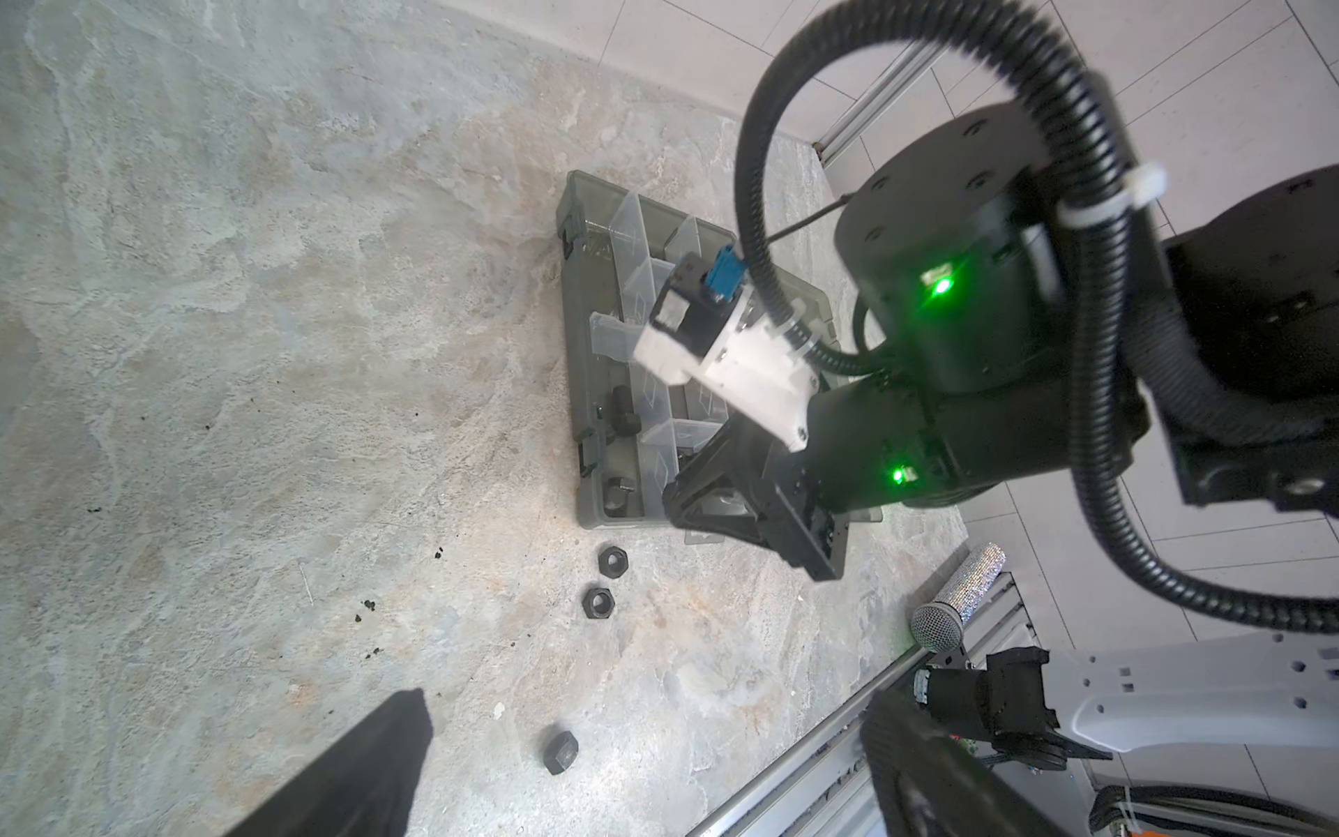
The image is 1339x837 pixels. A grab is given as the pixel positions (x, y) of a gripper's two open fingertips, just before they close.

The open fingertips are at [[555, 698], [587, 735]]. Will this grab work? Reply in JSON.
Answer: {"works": false, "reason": "misses"}

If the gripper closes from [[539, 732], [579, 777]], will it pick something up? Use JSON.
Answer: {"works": true}

